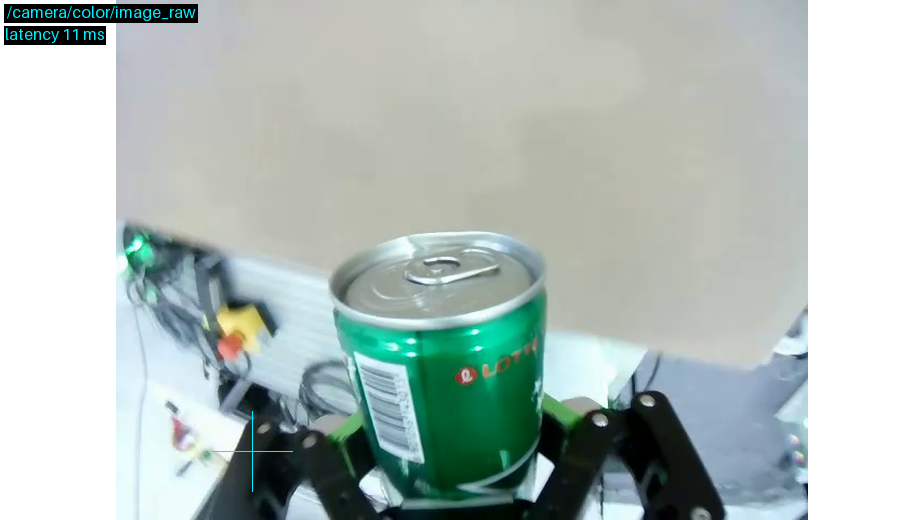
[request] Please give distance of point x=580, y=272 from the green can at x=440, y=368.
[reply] 23 cm
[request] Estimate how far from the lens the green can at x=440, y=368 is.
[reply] 8 cm
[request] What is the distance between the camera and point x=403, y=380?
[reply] 8 cm
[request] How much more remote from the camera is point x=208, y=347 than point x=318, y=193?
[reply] 43 cm
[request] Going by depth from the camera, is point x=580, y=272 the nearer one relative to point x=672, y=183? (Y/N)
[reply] N
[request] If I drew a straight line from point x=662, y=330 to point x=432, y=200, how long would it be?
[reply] 22 cm
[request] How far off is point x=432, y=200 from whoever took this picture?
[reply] 28 cm
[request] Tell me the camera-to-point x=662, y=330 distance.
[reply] 31 cm
